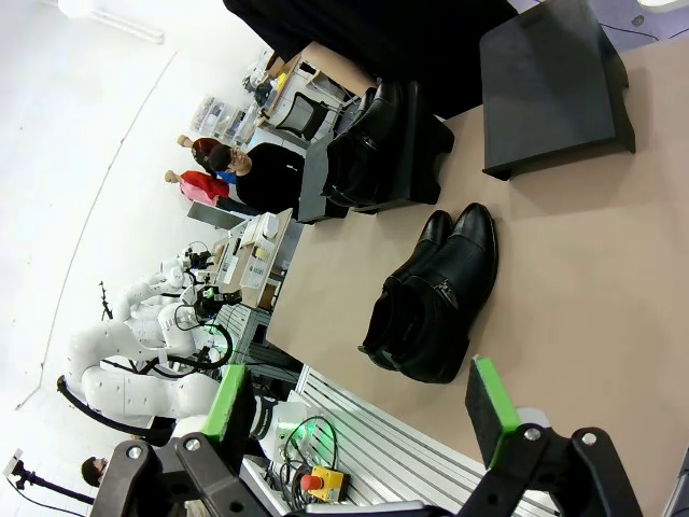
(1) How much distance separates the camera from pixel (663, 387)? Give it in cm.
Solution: Around 27.2 centimeters
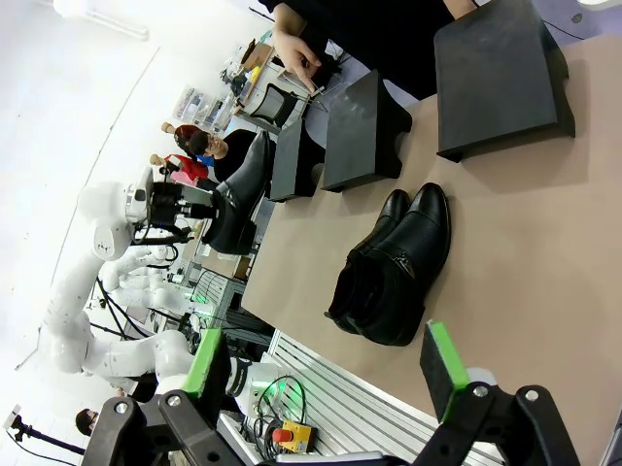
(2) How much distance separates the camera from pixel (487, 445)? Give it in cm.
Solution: Around 43.6 centimeters
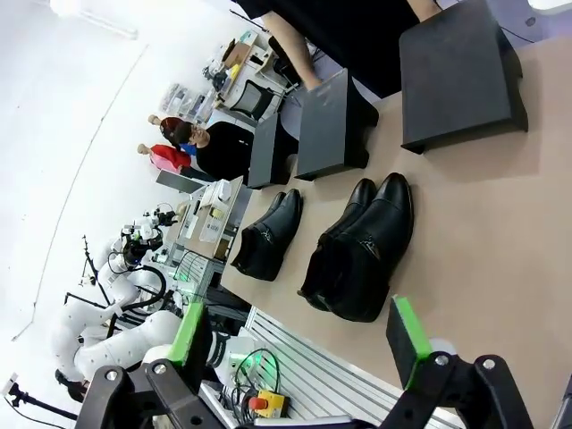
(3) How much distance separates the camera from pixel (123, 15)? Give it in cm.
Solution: Around 453.1 centimeters
